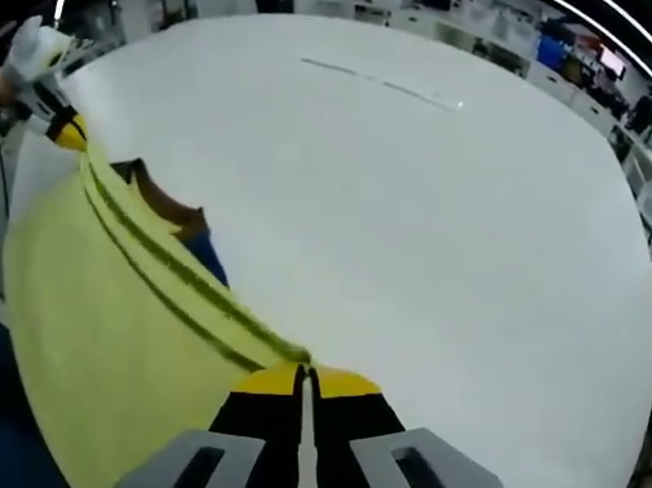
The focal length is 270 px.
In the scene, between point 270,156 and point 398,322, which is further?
point 270,156

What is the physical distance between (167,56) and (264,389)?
88.3cm

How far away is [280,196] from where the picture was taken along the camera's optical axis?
0.686ft

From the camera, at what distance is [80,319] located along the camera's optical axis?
0.128 meters

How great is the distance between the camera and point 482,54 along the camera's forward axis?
277.0cm

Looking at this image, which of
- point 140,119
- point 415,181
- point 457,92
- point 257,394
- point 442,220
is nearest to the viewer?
point 257,394

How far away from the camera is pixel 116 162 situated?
243mm

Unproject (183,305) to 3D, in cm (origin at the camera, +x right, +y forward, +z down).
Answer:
(-8.6, 14.8, 3.7)

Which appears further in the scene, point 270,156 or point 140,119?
point 140,119

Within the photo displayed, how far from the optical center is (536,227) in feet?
0.674

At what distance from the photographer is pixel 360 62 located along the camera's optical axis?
1.418 feet

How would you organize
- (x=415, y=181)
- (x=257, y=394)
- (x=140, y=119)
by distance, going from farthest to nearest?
(x=140, y=119) > (x=415, y=181) > (x=257, y=394)

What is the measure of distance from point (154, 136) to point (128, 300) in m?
0.228

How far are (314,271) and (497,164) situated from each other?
246mm

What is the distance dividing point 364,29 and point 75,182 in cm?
90.8

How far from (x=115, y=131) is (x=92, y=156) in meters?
0.086

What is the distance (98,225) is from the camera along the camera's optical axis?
0.182 meters

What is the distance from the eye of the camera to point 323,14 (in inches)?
80.20

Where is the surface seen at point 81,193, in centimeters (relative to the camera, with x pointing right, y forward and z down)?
(-26.1, 20.4, -5.7)

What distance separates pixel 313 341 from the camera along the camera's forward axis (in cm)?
14.5

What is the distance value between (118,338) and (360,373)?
149 millimetres

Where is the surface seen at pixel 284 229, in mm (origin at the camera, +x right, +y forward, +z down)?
(-29, 190, -10)

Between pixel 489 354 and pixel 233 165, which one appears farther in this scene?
pixel 233 165
